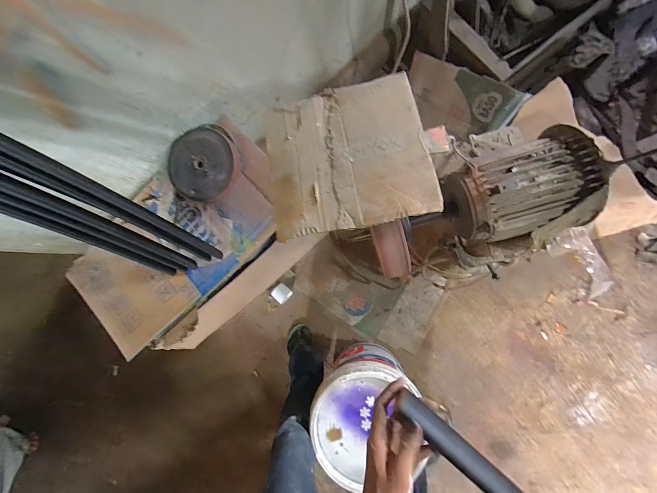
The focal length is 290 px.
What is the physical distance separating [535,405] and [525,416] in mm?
52

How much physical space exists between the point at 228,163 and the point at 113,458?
1.393 metres

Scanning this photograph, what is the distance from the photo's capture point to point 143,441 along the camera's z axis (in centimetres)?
125.9

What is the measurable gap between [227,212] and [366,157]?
1.838ft

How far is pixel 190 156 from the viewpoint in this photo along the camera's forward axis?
0.772 metres

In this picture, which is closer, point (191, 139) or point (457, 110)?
point (191, 139)

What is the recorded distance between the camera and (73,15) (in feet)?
1.630

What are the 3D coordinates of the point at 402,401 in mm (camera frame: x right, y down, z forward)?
(91, 191, 358)

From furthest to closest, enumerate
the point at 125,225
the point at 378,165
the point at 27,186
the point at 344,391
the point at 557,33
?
the point at 557,33
the point at 344,391
the point at 125,225
the point at 27,186
the point at 378,165

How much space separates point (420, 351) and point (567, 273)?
599mm

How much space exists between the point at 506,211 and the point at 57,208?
0.804 m

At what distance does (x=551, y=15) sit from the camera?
1042 millimetres

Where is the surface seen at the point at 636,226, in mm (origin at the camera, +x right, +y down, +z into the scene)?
(1033, -67, 971)

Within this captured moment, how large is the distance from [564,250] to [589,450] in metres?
0.700

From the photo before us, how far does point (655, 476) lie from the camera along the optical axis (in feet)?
3.228

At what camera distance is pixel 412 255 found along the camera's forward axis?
76.4 centimetres

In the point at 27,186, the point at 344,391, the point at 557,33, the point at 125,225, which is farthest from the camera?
the point at 557,33

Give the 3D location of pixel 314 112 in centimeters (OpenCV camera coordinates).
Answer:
(-2.0, -19.5, 42.3)

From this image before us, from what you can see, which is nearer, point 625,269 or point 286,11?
point 286,11

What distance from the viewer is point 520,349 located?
1047 millimetres

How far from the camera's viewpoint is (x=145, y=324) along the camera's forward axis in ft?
2.669

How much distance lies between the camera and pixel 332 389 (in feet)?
2.498

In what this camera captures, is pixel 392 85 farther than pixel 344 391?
No
